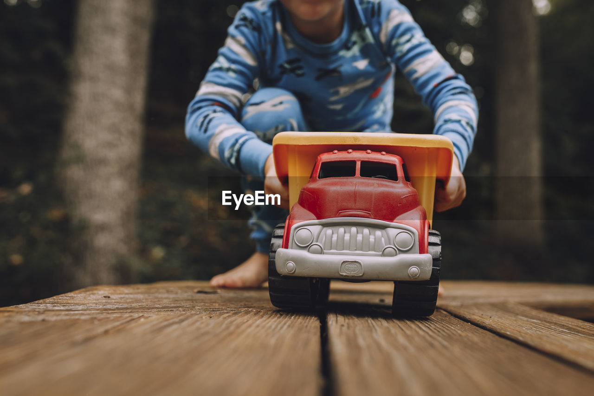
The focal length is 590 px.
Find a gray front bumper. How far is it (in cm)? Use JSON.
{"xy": [354, 266], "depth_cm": 62.9}
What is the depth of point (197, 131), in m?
0.95
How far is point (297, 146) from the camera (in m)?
0.72
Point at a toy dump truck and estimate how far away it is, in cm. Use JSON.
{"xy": [358, 216], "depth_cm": 64.9}
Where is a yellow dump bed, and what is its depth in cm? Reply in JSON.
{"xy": [402, 144], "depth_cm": 69.4}
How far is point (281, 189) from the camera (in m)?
0.76
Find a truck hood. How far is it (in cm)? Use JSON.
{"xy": [358, 197], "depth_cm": 65.2}
